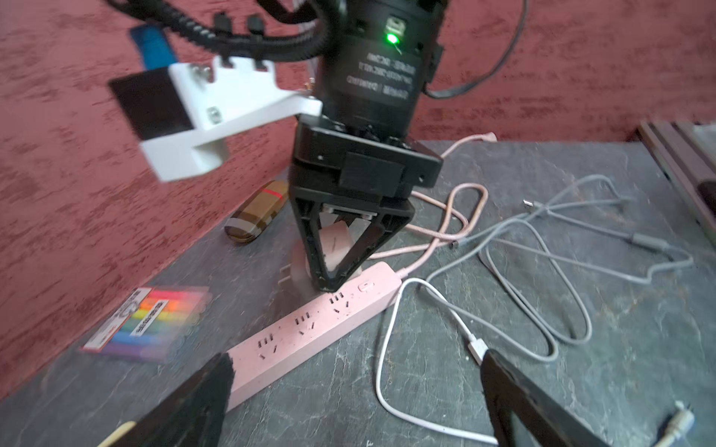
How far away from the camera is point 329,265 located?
0.164 metres

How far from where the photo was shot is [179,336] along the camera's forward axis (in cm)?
31.0

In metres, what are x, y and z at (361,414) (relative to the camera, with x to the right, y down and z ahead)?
(0.006, 0.161, 0.224)

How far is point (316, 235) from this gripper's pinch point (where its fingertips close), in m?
0.062

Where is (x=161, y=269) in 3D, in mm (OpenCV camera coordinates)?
(-350, 82, 454)

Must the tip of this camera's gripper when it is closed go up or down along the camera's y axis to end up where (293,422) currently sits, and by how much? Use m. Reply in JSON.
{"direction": "down", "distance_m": 0.121}

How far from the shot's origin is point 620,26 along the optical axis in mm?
435

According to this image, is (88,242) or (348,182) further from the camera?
(88,242)

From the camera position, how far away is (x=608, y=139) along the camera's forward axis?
52.8 centimetres

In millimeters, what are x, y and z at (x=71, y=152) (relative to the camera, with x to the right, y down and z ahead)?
(-383, -87, 340)

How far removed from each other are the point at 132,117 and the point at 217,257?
0.361 meters

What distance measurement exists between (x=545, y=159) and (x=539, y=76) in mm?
183

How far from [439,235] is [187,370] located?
348 millimetres

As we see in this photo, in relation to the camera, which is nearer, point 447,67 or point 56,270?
point 56,270

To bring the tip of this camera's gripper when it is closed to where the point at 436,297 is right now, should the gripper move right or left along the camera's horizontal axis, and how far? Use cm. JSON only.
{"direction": "right", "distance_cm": 8.9}

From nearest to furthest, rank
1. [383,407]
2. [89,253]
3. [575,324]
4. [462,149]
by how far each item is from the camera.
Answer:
[383,407]
[575,324]
[89,253]
[462,149]

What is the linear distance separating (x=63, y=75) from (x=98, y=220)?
18.2 centimetres

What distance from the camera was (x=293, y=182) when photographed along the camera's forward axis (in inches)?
4.41

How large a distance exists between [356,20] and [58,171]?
45.4cm

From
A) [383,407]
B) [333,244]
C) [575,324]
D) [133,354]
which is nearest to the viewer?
[333,244]

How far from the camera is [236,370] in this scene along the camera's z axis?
0.246 metres

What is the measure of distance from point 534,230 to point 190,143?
0.396 metres

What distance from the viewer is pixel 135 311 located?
34.8cm

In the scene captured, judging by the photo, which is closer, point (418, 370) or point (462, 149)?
point (418, 370)

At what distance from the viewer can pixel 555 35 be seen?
1.564ft

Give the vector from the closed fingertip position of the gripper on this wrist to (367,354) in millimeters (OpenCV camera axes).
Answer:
(13, 79, 168)

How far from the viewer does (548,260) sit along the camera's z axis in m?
0.306
